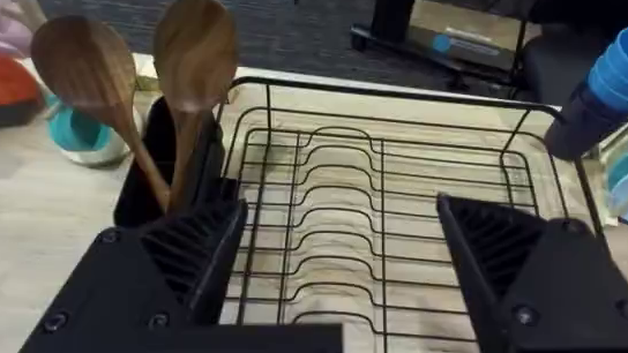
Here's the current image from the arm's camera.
- Which is further off, point (x=405, y=232) or point (x=279, y=42)?
A) point (x=405, y=232)
B) point (x=279, y=42)
- B)
- Camera-to-point (x=590, y=99) range?
A) 23 cm
B) 48 cm
- B)
- Give me the range from the camera to point (x=118, y=44).
A) 35 cm
B) 16 cm
C) 75 cm
- A)
- how far away is point (x=344, y=258) from the camera in this shot
A) 26 cm
B) 49 cm
- B)
- Check if point (x=318, y=303) is closer to camera than point (x=498, y=25).
A) Yes
B) No
- A)
